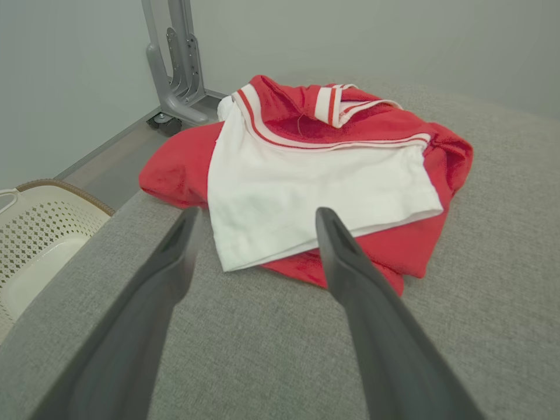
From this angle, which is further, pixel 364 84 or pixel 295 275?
pixel 364 84

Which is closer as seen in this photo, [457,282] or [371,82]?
[457,282]

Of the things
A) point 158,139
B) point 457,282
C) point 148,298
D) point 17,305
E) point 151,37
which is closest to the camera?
point 148,298

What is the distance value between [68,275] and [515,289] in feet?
0.930

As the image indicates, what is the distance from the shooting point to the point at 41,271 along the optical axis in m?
0.501

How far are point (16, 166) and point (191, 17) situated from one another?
0.586m

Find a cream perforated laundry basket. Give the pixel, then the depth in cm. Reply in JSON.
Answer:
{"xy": [10, 251], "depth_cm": 47.0}

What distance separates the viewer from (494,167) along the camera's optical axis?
0.807ft

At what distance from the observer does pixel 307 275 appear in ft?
0.556

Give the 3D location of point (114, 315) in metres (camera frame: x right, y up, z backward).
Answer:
(-0.038, -0.025, -0.062)

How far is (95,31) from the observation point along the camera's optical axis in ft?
1.758

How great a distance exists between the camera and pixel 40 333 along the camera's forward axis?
156 millimetres

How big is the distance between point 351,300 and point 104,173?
2.730 ft

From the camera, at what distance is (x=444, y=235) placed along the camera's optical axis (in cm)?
19.9

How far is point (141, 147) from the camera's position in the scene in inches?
32.12

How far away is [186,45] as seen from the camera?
0.802m

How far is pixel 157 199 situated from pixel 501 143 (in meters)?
0.310

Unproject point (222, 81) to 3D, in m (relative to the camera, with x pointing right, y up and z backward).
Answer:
(-0.177, 0.397, -0.848)
